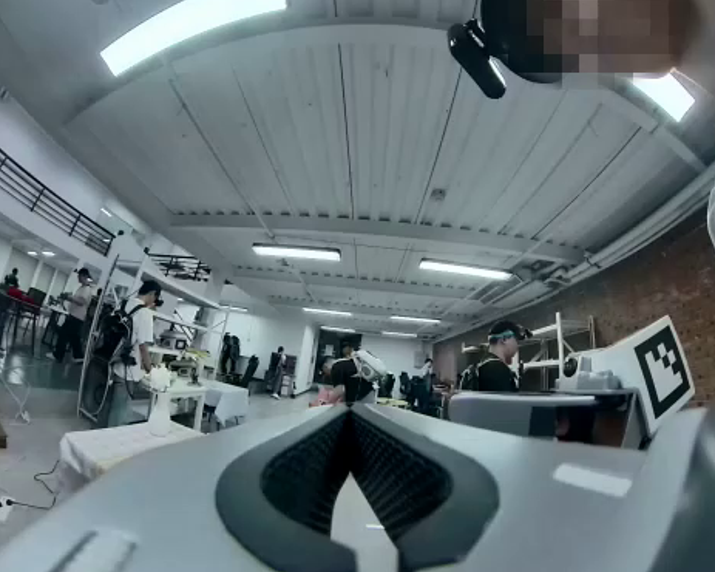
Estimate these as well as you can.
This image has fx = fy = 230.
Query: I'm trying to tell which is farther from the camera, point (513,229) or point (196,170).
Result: Point (513,229)
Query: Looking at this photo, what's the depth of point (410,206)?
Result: Approx. 2.45 meters
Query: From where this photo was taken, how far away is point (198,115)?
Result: Approx. 1.46 meters
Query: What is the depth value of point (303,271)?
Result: Approx. 4.58 meters
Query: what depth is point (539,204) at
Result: Approx. 2.05 meters
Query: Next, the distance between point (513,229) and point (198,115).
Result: Approx. 3.47 meters
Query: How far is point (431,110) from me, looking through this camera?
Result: Approx. 1.41 meters
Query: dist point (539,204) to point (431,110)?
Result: Approx. 1.58 meters
